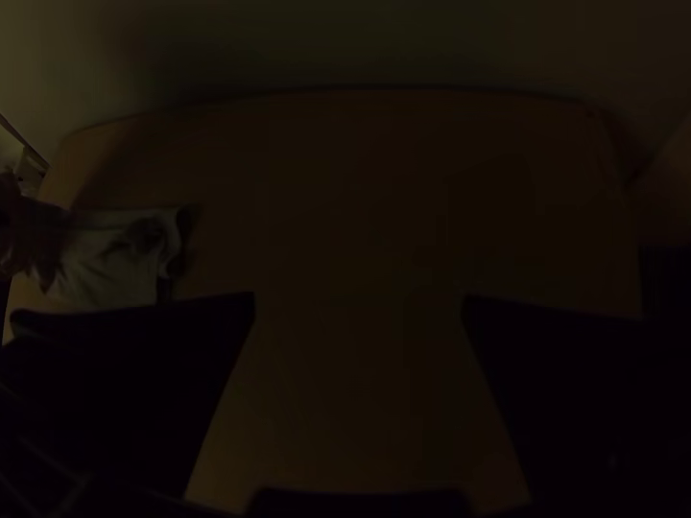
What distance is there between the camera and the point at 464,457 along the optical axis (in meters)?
0.27

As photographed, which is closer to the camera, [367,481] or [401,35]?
[367,481]

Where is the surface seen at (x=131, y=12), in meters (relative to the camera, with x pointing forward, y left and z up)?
(0.313, 0.337, 0.357)

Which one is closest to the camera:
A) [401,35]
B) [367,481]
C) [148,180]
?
[367,481]

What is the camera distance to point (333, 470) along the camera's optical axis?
292 mm

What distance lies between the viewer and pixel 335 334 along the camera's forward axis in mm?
337

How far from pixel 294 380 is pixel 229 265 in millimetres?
155

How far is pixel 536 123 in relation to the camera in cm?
36.5

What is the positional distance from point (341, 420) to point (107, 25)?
0.66 meters

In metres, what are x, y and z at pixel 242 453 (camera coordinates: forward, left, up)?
(0.312, 0.116, -0.222)

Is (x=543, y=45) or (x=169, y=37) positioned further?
(x=169, y=37)

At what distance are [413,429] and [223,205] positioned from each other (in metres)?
0.35

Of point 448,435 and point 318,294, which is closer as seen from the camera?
point 448,435

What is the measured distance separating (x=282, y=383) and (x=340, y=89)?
0.42 metres

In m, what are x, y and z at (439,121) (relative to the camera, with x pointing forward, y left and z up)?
(0.393, -0.123, 0.179)

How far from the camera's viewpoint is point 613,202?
311mm

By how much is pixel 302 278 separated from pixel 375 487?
24.3 centimetres

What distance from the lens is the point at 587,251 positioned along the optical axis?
305mm

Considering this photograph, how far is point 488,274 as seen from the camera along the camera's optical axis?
325mm

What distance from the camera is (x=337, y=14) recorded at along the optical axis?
0.34m

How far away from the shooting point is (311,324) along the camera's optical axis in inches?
13.54

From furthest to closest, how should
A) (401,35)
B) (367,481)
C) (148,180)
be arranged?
(148,180) > (401,35) > (367,481)

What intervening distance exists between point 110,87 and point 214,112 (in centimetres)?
28.1
